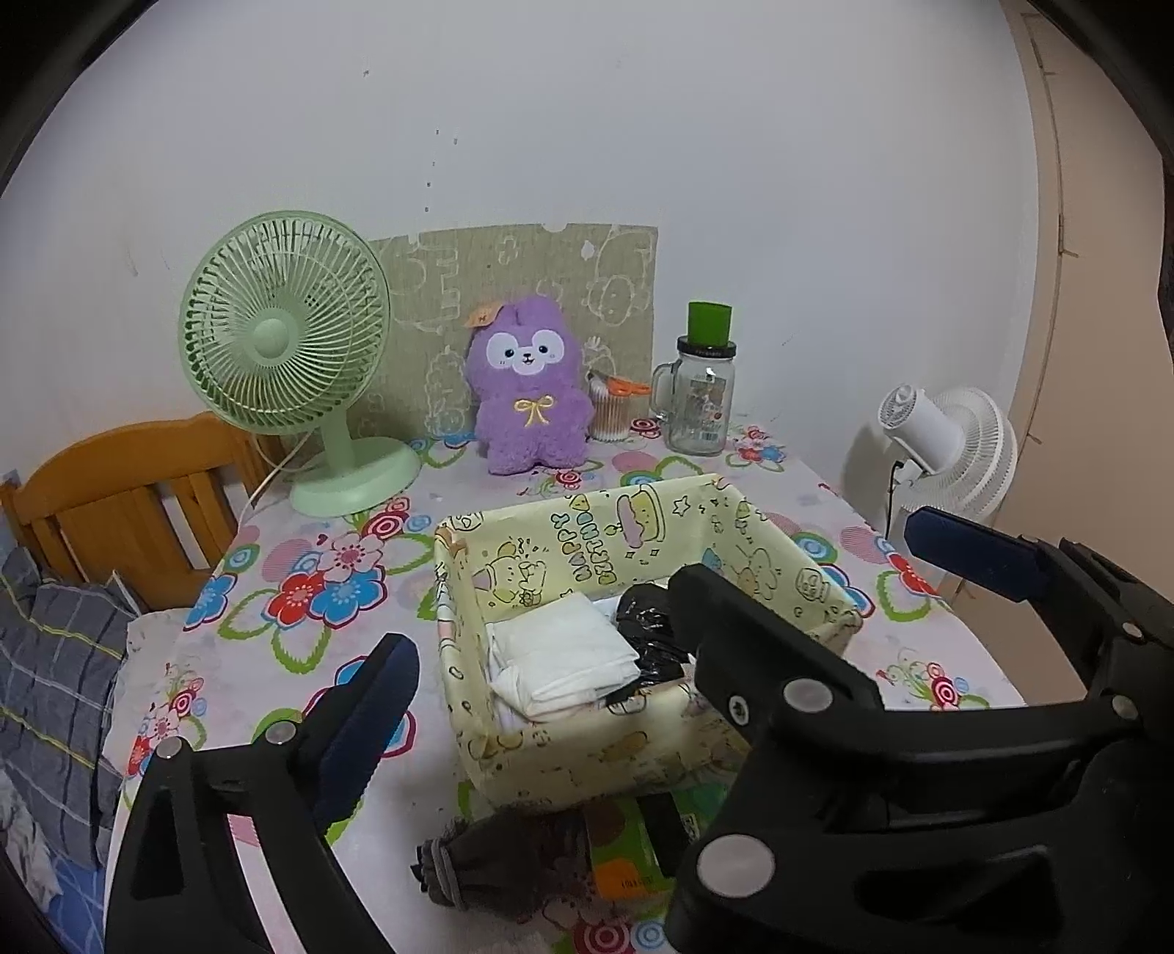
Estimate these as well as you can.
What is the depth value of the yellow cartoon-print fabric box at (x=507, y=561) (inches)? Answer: approx. 11.2 in
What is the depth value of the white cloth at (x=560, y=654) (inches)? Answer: approx. 9.5 in
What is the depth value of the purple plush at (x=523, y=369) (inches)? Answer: approx. 19.3 in
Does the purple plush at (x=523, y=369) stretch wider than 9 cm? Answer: yep
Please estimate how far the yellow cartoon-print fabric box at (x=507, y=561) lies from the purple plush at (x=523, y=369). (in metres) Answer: approx. 0.284 m
